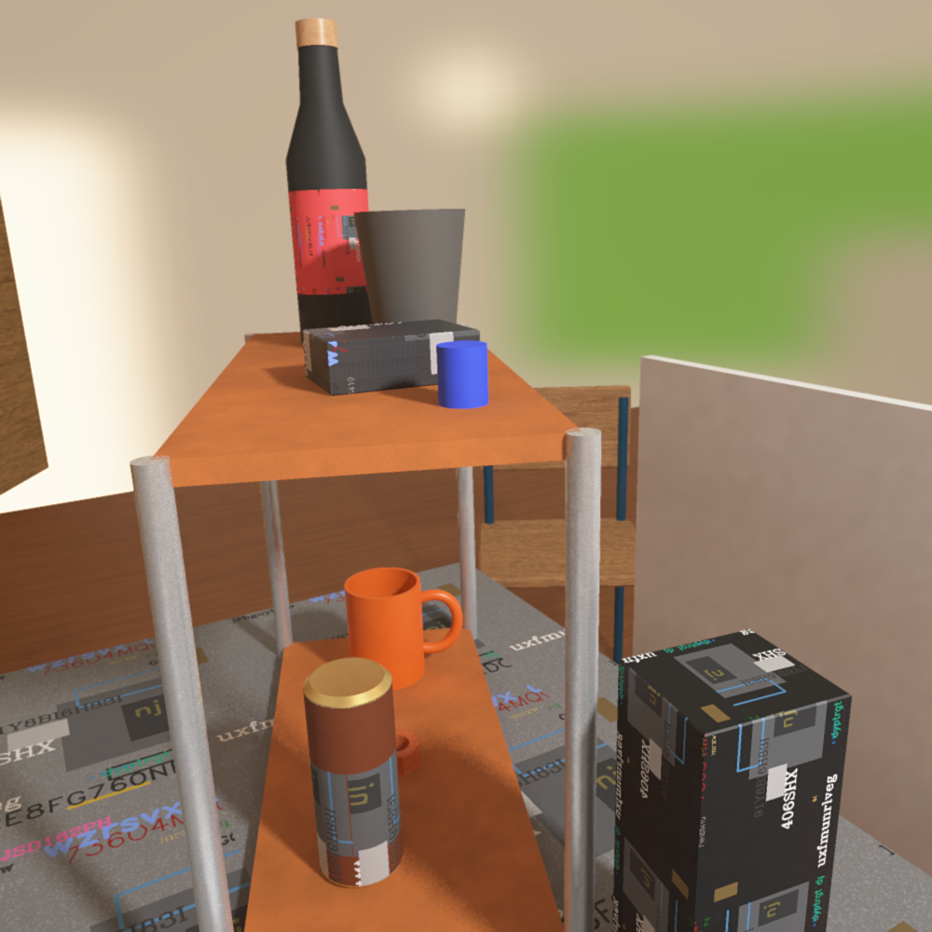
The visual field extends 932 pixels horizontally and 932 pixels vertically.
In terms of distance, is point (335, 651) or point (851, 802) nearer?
point (335, 651)

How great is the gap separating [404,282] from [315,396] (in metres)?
0.12

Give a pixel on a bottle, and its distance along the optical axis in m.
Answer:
(325, 188), 0.614 m

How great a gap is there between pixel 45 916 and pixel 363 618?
0.995 feet

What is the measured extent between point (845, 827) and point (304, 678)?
451 mm

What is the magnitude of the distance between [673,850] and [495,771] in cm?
26.9

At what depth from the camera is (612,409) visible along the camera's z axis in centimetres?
233.8

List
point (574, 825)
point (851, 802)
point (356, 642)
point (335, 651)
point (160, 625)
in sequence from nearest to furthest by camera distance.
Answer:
1. point (160, 625)
2. point (574, 825)
3. point (356, 642)
4. point (335, 651)
5. point (851, 802)

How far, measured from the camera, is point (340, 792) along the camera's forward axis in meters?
0.50

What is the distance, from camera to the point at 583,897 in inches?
16.93

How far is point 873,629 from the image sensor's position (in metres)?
0.87

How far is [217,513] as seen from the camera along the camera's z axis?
4008 mm

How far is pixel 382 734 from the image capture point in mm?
497

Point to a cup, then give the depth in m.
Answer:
(412, 263), 0.540 m

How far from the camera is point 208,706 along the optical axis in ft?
2.44

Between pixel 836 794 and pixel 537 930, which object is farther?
pixel 537 930

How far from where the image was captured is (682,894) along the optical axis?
0.37m

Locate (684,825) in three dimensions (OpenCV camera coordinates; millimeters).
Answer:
(94, 154, 361)

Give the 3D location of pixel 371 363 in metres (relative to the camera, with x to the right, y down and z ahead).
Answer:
(-0.052, -0.057, 0.466)
